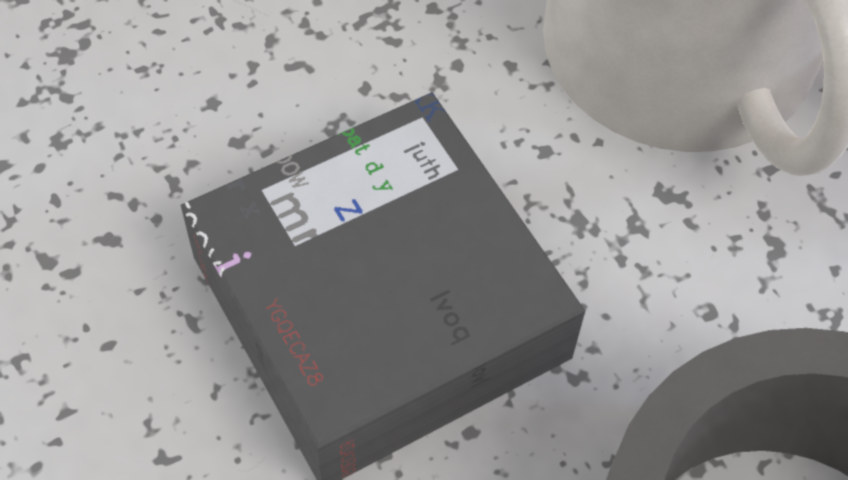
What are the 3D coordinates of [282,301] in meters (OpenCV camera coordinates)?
(-0.035, 0.015, 0.336)

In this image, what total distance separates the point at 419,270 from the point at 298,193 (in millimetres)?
39

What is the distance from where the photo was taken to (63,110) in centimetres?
39.9

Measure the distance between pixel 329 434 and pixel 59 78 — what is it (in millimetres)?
154

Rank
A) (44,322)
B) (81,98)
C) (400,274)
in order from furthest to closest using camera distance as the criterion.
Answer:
(81,98)
(44,322)
(400,274)

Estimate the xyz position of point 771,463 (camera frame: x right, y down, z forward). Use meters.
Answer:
(0.089, 0.057, 0.349)

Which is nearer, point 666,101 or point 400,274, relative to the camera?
point 400,274

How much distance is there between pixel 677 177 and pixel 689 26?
57 mm

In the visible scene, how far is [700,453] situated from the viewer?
0.339 meters

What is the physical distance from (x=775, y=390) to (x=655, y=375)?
0.161 ft

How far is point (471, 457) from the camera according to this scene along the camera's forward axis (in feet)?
1.141

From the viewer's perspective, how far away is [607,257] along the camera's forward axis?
0.378 metres

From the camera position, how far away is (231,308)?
348 millimetres

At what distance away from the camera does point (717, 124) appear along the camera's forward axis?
38.5 centimetres

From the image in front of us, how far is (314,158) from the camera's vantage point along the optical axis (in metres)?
0.357

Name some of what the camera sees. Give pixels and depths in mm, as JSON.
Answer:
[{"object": "box", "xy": [381, 285], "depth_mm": 339}]

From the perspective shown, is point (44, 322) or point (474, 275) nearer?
point (474, 275)

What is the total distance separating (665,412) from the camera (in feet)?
0.995
